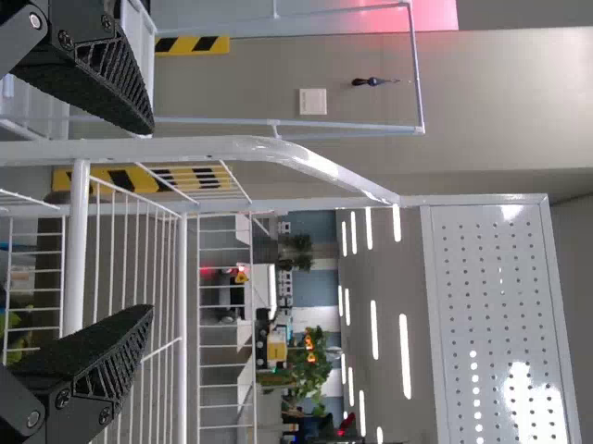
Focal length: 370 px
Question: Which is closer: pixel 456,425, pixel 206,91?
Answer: Pixel 456,425

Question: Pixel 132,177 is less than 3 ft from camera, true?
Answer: Nope

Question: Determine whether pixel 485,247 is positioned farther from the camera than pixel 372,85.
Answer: Nope

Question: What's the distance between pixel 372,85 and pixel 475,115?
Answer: Around 1.5 ft

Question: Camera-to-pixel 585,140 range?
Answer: Around 5.1 ft

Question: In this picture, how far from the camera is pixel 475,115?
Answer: Around 5.2 ft

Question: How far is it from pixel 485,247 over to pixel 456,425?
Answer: Around 0.8 ft

